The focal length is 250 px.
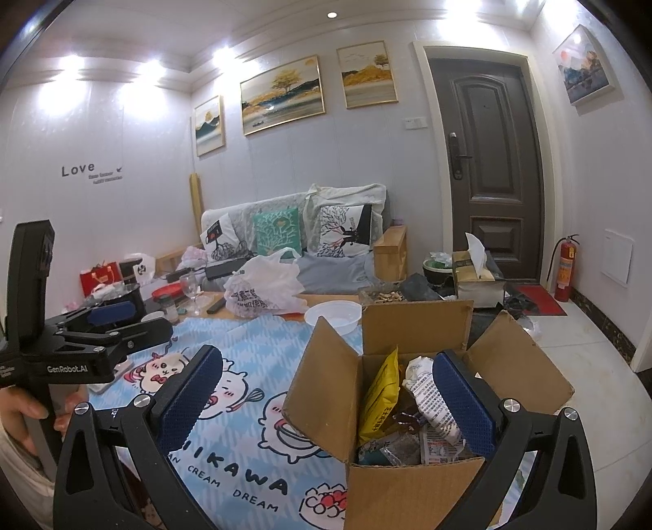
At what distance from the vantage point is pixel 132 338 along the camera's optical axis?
125 mm

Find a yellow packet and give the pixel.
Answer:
(381,398)

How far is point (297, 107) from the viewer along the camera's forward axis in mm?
1713

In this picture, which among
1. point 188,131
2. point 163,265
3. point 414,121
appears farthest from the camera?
point 188,131

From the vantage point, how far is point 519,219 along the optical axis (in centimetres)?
158.5

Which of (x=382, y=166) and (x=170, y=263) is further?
(x=170, y=263)

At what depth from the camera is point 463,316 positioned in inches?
9.89

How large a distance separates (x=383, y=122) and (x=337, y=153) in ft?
1.449

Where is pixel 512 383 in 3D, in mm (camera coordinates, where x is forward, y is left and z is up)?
(169, -175, -98)

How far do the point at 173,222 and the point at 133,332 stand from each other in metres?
2.469

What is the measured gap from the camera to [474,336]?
368 millimetres

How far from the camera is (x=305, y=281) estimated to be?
1.366 meters

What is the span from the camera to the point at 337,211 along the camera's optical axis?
171.4 centimetres

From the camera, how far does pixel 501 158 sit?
4.893ft

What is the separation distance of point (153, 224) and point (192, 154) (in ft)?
3.039

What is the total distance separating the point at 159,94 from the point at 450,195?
2889 mm

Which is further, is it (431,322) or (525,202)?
(525,202)

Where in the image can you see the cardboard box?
(412, 489)

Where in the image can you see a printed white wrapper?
(434, 398)

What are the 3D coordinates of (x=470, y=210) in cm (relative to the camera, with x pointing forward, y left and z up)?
(173.8, -118.0, 54.4)
